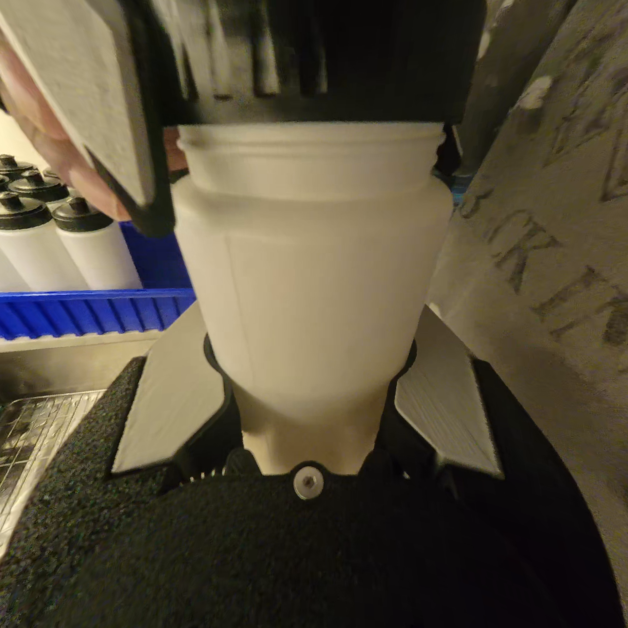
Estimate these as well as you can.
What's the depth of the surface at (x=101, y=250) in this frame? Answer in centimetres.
38.4 centimetres
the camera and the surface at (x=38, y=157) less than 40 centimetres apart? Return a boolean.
False
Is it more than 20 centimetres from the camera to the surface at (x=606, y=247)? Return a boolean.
False
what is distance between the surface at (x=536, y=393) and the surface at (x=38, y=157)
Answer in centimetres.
97.6 centimetres
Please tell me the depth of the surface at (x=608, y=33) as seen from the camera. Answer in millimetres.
126 millimetres
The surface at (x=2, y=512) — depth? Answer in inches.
16.0 inches
